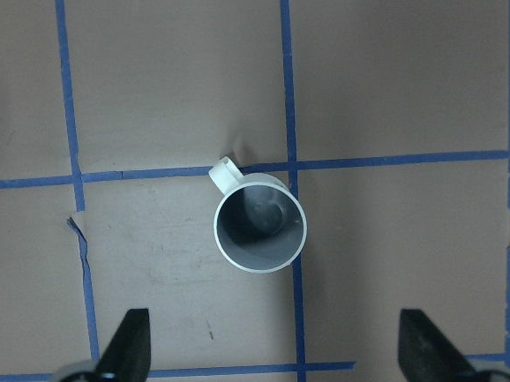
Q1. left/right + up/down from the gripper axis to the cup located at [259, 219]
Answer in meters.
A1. right: 0.010 m; down: 0.027 m

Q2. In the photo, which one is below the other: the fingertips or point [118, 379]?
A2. point [118, 379]

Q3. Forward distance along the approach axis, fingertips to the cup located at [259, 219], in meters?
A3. 0.297 m

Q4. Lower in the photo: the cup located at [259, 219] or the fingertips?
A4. the fingertips

